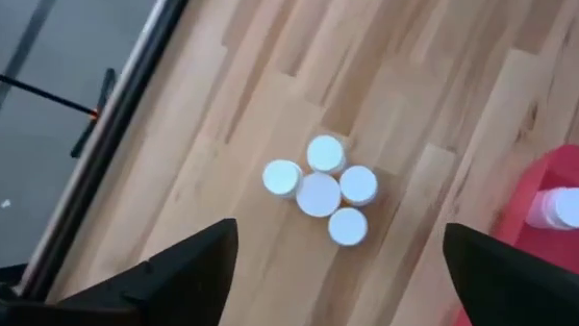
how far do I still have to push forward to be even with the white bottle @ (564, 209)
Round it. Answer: 7 in ahead.
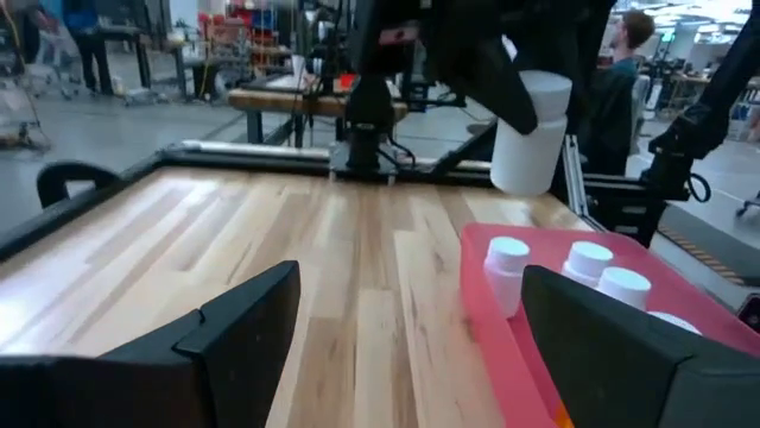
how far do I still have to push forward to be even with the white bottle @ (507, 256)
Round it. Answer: 9 in ahead.
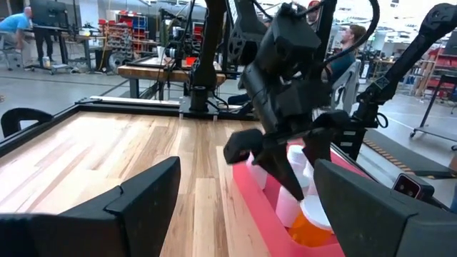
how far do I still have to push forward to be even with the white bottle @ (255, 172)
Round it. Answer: 9 in ahead.
